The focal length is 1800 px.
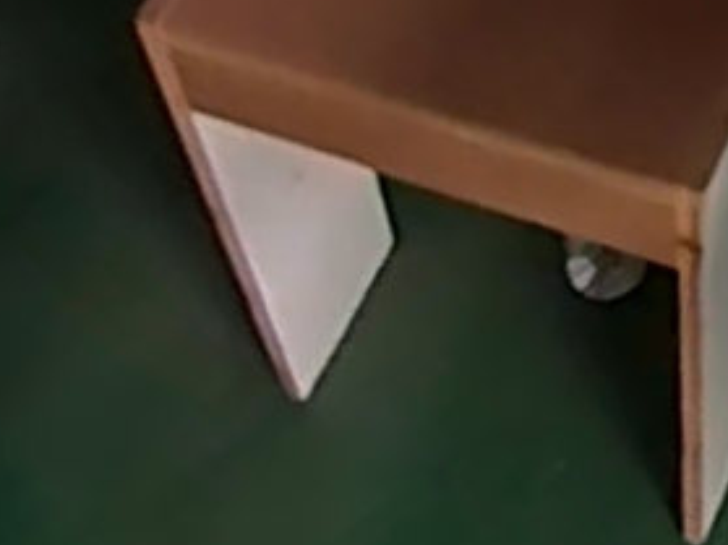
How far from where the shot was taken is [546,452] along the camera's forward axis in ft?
5.933

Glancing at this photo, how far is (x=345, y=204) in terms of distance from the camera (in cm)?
178.6

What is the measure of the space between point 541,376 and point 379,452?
0.182 m

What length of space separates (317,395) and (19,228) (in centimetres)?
46.0

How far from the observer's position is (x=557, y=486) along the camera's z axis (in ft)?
5.858

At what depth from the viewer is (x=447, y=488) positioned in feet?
5.965

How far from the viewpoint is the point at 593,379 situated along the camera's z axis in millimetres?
1835

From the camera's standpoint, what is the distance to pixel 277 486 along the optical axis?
6.092ft

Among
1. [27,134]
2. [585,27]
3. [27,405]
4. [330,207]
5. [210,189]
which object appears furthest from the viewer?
[27,134]

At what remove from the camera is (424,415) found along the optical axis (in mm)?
1865

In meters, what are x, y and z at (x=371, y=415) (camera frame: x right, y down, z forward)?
(0.009, 0.149, 1.880)

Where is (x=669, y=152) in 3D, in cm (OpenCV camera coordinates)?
(21.0, -8.3, 123.2)

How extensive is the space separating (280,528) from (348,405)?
0.144 metres

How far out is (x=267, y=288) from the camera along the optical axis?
1679mm

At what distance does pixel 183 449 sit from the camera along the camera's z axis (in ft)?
6.161

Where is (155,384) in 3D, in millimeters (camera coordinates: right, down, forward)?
(-215, 117, 1920)

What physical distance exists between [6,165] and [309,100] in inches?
35.48

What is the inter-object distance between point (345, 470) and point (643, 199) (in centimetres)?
69.0

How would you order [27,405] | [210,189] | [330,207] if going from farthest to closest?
[27,405] > [330,207] > [210,189]

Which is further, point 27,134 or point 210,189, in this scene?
point 27,134

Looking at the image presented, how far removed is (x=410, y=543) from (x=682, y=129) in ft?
2.281

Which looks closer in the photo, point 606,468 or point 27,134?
point 606,468
